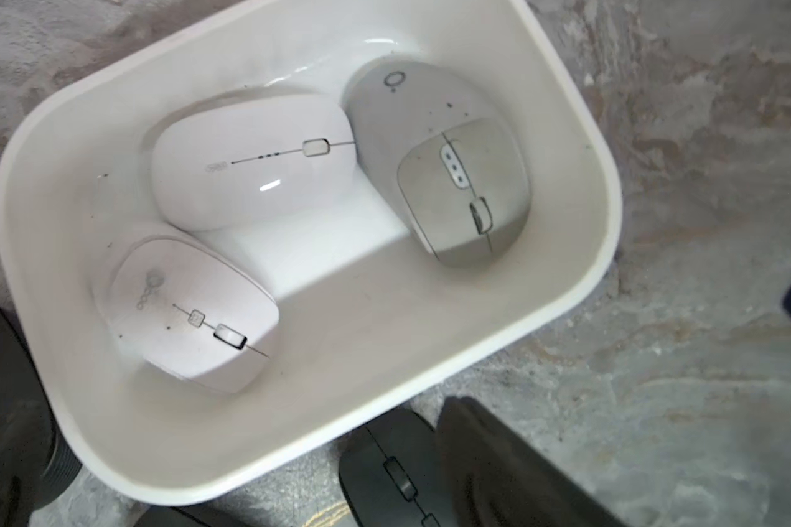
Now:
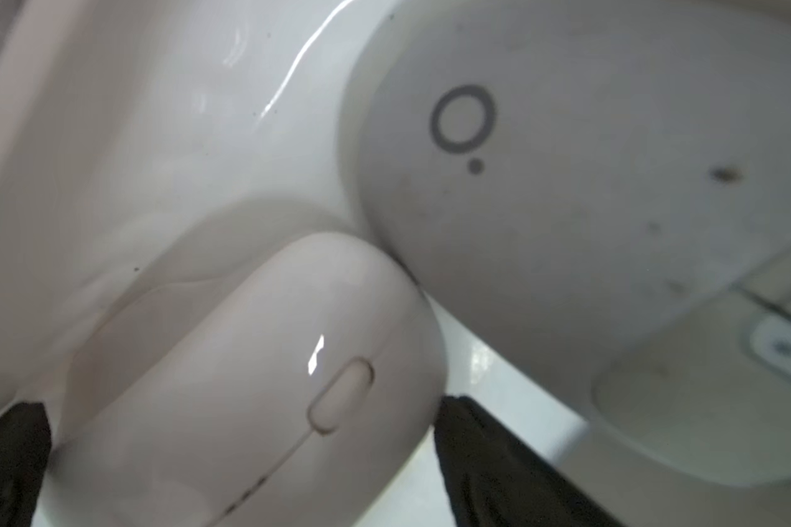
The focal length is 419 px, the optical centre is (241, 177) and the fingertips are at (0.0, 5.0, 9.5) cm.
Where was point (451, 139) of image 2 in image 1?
[389, 82]
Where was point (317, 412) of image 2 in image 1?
[306, 145]
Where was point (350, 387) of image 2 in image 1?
[319, 146]
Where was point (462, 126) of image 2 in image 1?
[393, 80]
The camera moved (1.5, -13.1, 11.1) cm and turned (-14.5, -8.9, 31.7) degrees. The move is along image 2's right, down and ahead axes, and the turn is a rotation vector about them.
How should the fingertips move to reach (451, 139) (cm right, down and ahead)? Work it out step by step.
Same point in image 1: (389, 82)
Lens distortion: small
Without the rotation = (389, 82) rotated by (14.5, 8.9, -31.7) degrees = (367, -143)
Parallax in y = -143 - 139 = -282 px
Pixels from centre = -143 - 177 = -320 px
Depth = (focal length × move down - pixels from centre × move ahead) / parallax = (419 × (-13.1) - (-320) × 11.1) / (-282) = (-5488.9 - (-3552)) / (-282) = -1936.9 / (-282) = 6.9 cm
Right of the camera = (x - centre x) × depth / focal length = (451 - 241) × 6.9 / 419 = 3.5 cm
Down from the camera = (y - centre y) × depth / focal length = (139 - 177) × 6.9 / 419 = -0.6 cm
From the fingertips = (right, down, depth) - fingertips = (3.5, -0.6, 6.9) - (0.0, 5.0, 9.5) = (3.5, -5.6, -2.6) cm
Between the fingers? no
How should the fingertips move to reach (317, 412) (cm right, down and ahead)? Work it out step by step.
Same point in image 1: (306, 145)
Lens distortion: small
Without the rotation = (306, 145) rotated by (14.5, 8.9, -31.7) degrees = (318, -16)
Parallax in y = -16 - 412 = -428 px
Pixels from centre = -16 - 177 = -193 px
Depth = (focal length × move down - pixels from centre × move ahead) / parallax = (419 × (-13.1) - (-193) × 11.1) / (-428) = (-5488.9 - (-2142.3)) / (-428) = -3346.6 / (-428) = 7.8 cm
Right of the camera ≈ 1.4 cm
Down from the camera ≈ 4.1 cm
From the fingertips = (right, down, depth) - fingertips = (1.4, 4.1, 7.8) - (0.0, 5.0, 9.5) = (1.4, -0.9, -1.7) cm
Between the fingers? maybe
